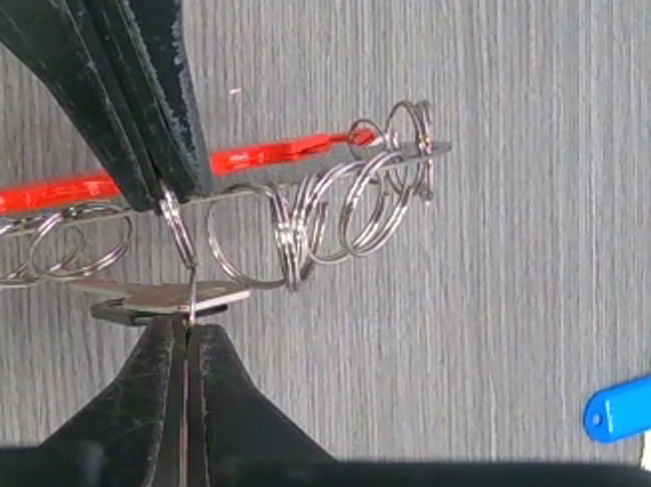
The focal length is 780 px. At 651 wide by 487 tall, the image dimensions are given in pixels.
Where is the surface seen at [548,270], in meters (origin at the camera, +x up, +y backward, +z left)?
(-0.011, -0.326, -0.086)

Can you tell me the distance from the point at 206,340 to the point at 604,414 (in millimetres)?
255

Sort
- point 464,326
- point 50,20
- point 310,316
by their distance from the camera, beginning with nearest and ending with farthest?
1. point 50,20
2. point 310,316
3. point 464,326

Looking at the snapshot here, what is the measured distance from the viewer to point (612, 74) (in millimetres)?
337

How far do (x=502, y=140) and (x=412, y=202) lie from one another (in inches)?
1.87

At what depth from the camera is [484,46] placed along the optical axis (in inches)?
12.06

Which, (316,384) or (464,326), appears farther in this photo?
(464,326)

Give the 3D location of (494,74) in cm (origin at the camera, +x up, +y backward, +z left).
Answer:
(6.4, -30.9, -6.3)

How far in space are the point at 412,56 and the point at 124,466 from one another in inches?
9.36

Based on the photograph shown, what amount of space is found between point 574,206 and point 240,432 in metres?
0.27

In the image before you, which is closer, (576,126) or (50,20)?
(50,20)

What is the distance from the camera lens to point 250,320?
0.870 ft

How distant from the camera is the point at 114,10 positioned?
0.10m

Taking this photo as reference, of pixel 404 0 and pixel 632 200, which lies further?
pixel 632 200

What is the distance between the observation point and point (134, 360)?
0.383ft

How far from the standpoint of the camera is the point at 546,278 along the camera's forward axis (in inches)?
12.82

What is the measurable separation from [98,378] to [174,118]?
0.14 meters

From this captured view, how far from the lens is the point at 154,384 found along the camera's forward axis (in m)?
0.10

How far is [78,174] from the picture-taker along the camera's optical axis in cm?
23.6

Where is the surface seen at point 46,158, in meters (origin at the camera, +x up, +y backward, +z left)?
(0.026, -0.230, 0.085)

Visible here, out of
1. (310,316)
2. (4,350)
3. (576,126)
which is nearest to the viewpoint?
(4,350)

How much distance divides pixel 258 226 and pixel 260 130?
32 millimetres

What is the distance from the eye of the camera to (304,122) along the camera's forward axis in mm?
272
